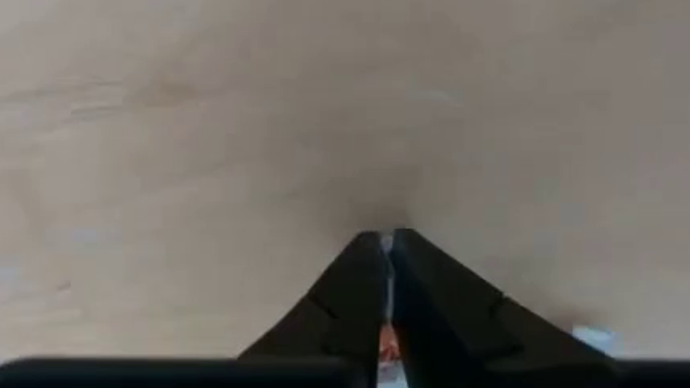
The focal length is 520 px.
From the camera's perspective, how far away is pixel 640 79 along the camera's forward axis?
92 millimetres

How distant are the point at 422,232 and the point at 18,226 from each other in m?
0.087

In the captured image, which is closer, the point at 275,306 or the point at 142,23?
the point at 142,23

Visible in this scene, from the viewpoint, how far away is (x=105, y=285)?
0.388 feet

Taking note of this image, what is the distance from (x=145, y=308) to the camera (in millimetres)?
121

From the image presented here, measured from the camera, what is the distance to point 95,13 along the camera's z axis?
0.292ft

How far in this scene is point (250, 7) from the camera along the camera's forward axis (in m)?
0.088

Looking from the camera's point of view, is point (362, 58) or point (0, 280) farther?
point (0, 280)

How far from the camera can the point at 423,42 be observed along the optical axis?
3.54 inches

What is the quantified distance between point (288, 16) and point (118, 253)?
6.4 cm

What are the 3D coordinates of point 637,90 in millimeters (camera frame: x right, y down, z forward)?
(52, -19, 93)

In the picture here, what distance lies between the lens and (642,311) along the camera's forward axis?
11.7cm

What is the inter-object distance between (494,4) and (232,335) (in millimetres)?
91

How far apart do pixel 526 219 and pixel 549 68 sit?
3.1cm

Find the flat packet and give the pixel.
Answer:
(385, 345)

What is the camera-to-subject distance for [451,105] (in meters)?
0.095

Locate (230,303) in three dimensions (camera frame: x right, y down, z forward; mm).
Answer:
(-26, 25, 119)

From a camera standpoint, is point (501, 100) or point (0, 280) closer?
point (501, 100)
